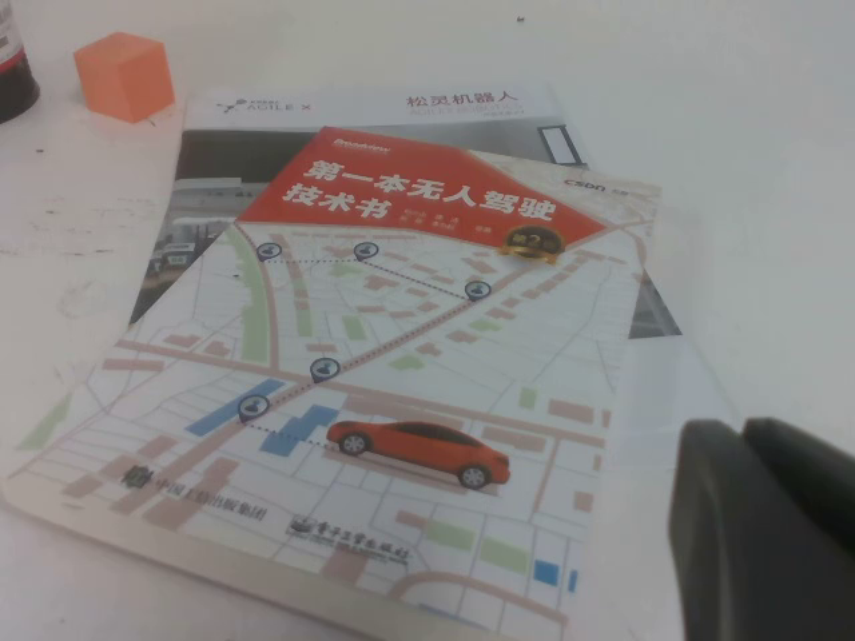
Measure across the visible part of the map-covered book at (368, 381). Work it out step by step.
Real size ≈ 17.7 cm
Opposite edges: (125, 335), (608, 427)
Apparent size = √((608 − 125)² + (427 − 335)²) = 492 px
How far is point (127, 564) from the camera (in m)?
0.237
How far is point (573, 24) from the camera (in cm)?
54.7
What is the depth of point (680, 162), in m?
0.411
